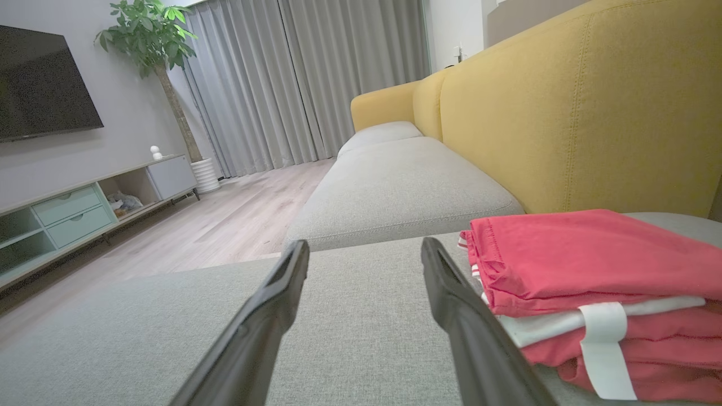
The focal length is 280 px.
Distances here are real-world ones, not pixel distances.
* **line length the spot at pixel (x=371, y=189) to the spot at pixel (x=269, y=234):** 105 cm
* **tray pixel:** No tray in view
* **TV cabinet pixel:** (x=85, y=209)
